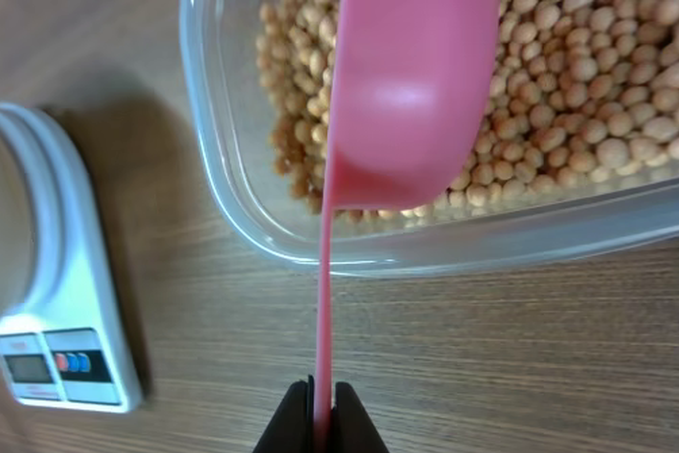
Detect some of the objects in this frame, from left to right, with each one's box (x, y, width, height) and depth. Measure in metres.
1. beige bean: [546, 147, 25, 22], 0.122 m
2. beige bean: [595, 138, 35, 30], 0.112 m
3. beige bean: [607, 112, 27, 25], 0.112 m
4. beige bean: [628, 103, 29, 23], 0.111 m
5. beige bean: [629, 137, 32, 24], 0.110 m

